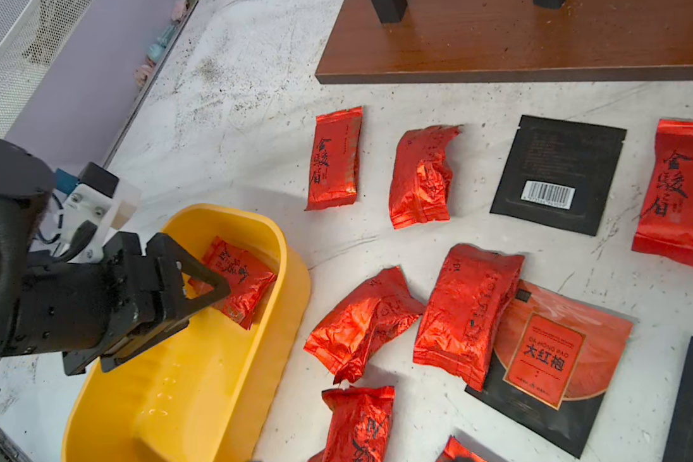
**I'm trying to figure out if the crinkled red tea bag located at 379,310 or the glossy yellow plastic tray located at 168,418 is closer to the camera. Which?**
the crinkled red tea bag

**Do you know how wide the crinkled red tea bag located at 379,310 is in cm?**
4.5cm

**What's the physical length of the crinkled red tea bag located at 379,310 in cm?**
9.0cm

